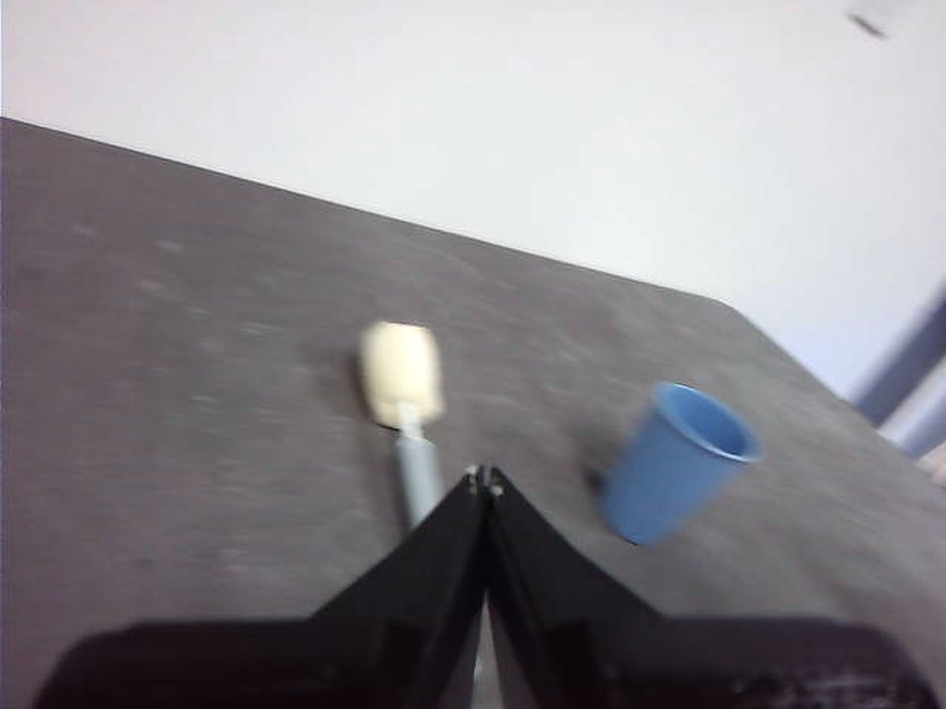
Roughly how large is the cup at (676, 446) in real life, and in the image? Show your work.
Physical size ≈ 12.6 cm
Opposite edges: (602, 509), (724, 407)
Apparent size = √((724 − 602)² + (509 − 407)²) = 159 px
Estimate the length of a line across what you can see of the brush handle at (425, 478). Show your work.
Physical size ≈ 2.4 cm
Opposite edges: (403, 482), (439, 476)
Apparent size = √((439 − 403)² + (482 − 476)²) = 36 px
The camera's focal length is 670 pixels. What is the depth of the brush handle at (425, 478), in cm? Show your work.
Distance from the camera = focal length × physical size / apparent size = 670 × 2.4 / 36 = 44.7 cm
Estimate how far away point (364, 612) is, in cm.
8.0
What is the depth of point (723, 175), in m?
1.012
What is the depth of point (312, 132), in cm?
75.1
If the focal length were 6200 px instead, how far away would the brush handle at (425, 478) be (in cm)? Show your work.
Distance from the camera = focal length × physical size / apparent size = 6200 × 2.4 / 36 = 413.3 cm
